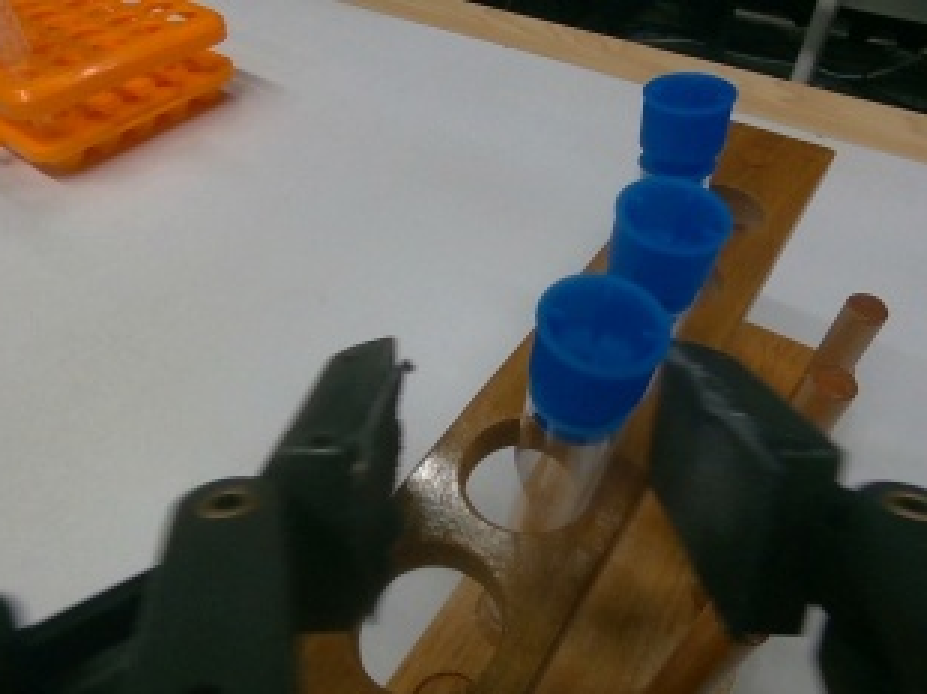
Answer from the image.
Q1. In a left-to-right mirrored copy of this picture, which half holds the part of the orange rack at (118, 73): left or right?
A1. right

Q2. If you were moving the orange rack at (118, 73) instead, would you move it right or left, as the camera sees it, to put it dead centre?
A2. right

